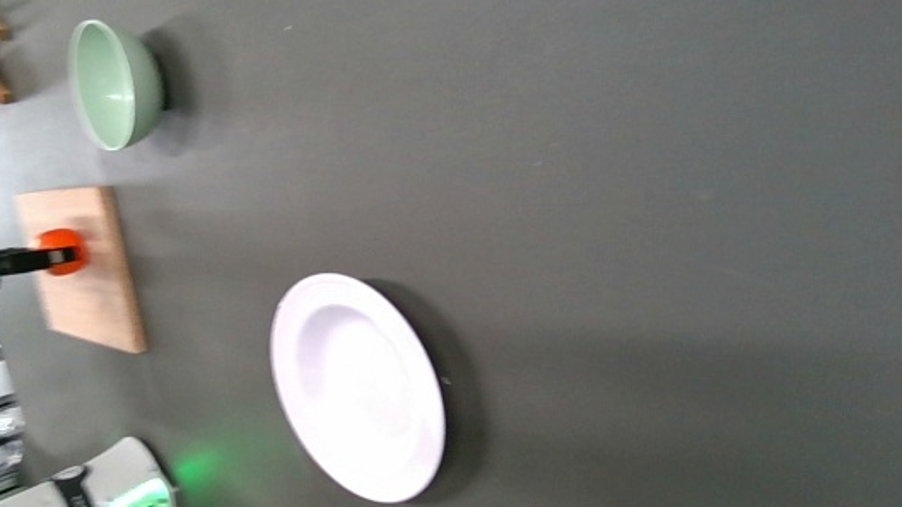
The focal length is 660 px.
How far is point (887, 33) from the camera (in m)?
0.304
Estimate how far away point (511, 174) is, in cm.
46.3
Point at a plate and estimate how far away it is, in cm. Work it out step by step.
Location: (357, 383)
Edges: (304, 281), (412, 498)
Size in the image = √((412 - 304)² + (498 - 281)²) = 242 px
Physical size ≈ 21.8 cm
Distance from the camera = focal length · physical size / size in the image = 660 · 21.8 / 242 = 59.5 cm
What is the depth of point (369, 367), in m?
0.616
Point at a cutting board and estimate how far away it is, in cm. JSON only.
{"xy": [91, 304], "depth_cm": 102.8}
